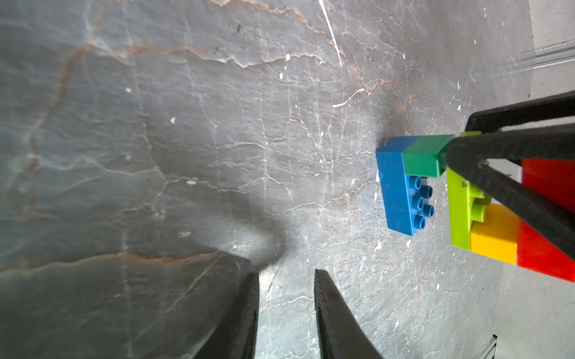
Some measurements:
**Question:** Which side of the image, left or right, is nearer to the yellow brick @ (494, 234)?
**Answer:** right

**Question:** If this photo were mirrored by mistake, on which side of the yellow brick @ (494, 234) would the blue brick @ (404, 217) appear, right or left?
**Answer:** right

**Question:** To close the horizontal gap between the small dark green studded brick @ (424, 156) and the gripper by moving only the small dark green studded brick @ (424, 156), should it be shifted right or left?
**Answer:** left

